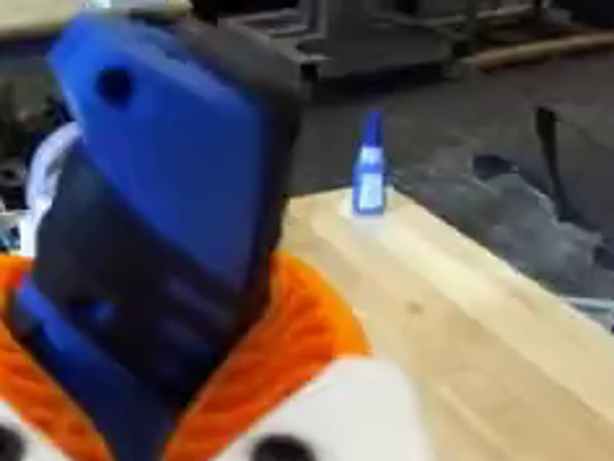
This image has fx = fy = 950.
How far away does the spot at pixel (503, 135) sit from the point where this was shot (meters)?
3.474 m
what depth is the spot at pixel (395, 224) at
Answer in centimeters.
102.1 cm
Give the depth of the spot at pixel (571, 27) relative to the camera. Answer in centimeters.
458.2 cm
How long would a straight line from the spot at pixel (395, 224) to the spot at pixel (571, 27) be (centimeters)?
383.2 cm
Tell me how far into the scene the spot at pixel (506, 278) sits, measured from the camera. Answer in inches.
36.6 in
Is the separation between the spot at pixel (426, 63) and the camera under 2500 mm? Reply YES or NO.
NO
